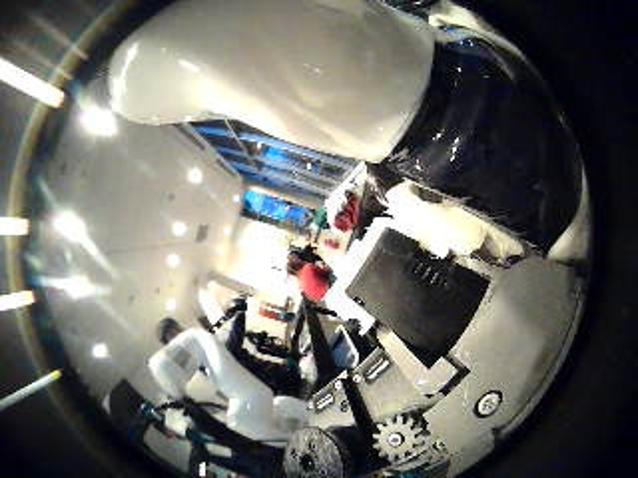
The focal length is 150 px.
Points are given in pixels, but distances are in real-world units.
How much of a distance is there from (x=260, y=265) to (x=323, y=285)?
15.623 ft

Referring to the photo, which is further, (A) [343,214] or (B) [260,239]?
(B) [260,239]

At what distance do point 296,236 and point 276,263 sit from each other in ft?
4.725

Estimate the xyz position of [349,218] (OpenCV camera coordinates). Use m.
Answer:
(0.294, -0.161, 1.396)

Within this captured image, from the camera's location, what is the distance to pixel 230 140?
134.22 inches

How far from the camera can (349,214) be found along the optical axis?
142.2 cm

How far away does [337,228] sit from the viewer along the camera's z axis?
144.8 centimetres

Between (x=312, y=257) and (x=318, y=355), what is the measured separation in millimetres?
2071

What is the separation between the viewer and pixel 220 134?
2.915 m

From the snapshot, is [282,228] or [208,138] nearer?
[208,138]

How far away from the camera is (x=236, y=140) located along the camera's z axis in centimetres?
342.0

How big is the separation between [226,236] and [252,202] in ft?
6.292

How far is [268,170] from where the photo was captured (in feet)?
15.872

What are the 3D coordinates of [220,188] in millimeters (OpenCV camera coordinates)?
(-3358, -1606, 4446)

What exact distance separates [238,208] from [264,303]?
4167mm

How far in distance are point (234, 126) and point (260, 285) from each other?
17.807 ft

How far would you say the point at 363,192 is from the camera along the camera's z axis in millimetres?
1327

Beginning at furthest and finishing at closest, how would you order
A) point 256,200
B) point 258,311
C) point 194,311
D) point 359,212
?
point 256,200 > point 258,311 > point 194,311 > point 359,212

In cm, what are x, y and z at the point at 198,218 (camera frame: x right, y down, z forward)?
(-357.8, -50.8, 371.4)

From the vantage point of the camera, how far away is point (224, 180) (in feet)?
14.887

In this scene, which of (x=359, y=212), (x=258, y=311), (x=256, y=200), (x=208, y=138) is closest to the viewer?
(x=359, y=212)

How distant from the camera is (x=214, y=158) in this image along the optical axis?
12.111 feet

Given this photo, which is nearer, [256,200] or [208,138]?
[208,138]
